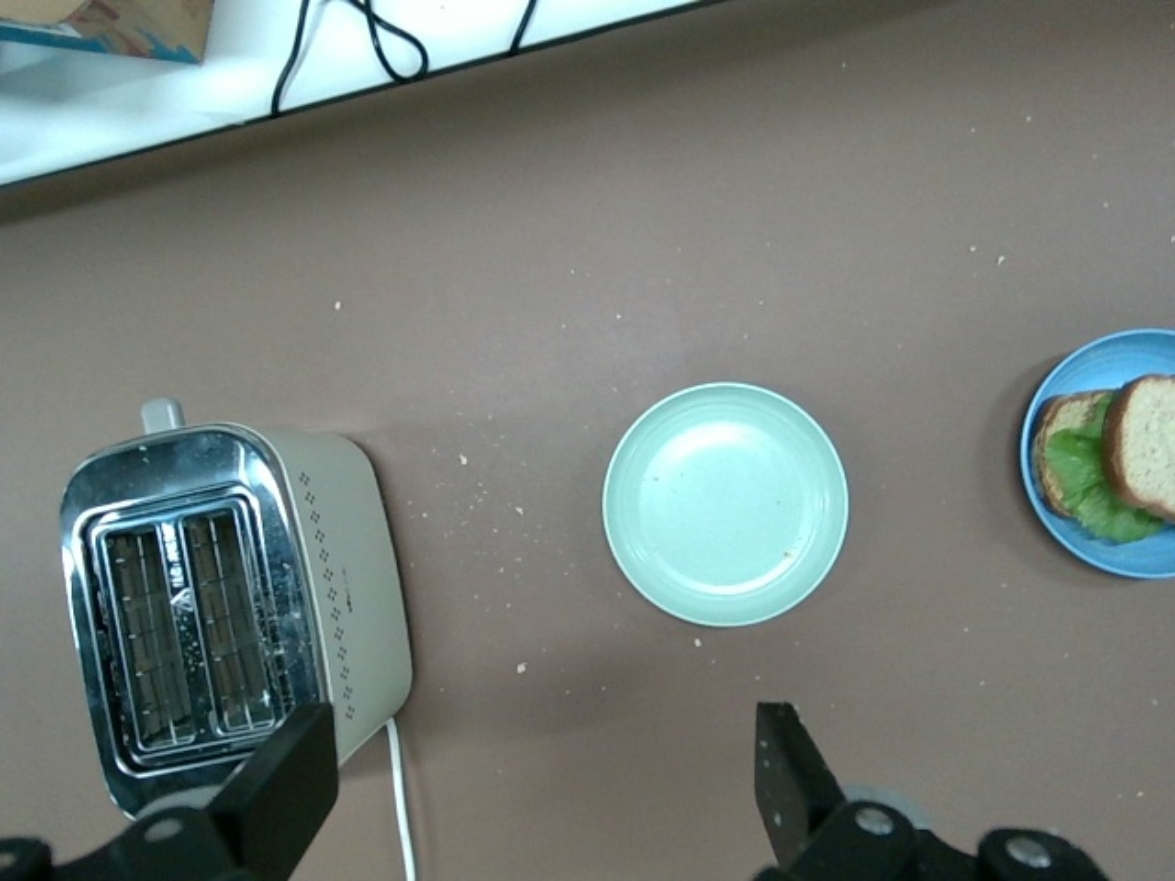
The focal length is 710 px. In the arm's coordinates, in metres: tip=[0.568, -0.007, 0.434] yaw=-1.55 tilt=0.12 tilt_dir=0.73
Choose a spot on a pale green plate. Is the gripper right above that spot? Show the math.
Pale green plate: pixel (724, 485)
Going straight down, the gripper lands at: (622, 524)
Error right in the picture: about 0.085 m
Error up in the picture: about 0.030 m
Picture right, in the arm's axes = (cos(yaw), sin(yaw)) = (cos(-1.55), sin(-1.55)) = (0.021, -1.000)
Picture up, in the arm's axes = (-sin(yaw), cos(yaw)) = (1.000, 0.021)
Move = error right * picture right + error up * picture up = 0.085 * (0.021, -1.000) + 0.030 * (1.000, 0.021) = (0.032, -0.084) m
New position = tip + move = (0.568, -0.007) + (0.032, -0.084) = (0.600, -0.091) m
Distance to move = sqrt(0.032^2 + (-0.084)^2) = 0.090 m
Lined up (within 0.02 m)? 0.090 >= 0.02, so no
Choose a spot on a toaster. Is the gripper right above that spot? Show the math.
Toaster: pixel (180, 634)
Going straight down, the gripper lands at: (622, 524)
Error right in the picture: about -0.267 m
Error up in the picture: about -0.048 m
Picture right, in the arm's axes = (cos(yaw), sin(yaw)) = (cos(-1.55), sin(-1.55)) = (0.021, -1.000)
Picture up, in the arm's axes = (-sin(yaw), cos(yaw)) = (1.000, 0.021)
Move = error right * picture right + error up * picture up = -0.267 * (0.021, -1.000) + (-0.048) * (1.000, 0.021) = (-0.054, 0.266) m
New position = tip + move = (0.568, -0.007) + (-0.054, 0.266) = (0.514, 0.259) m
Distance to move = sqrt((-0.054)^2 + 0.266^2) = 0.271 m
Lined up (within 0.02 m)? 0.271 >= 0.02, so no
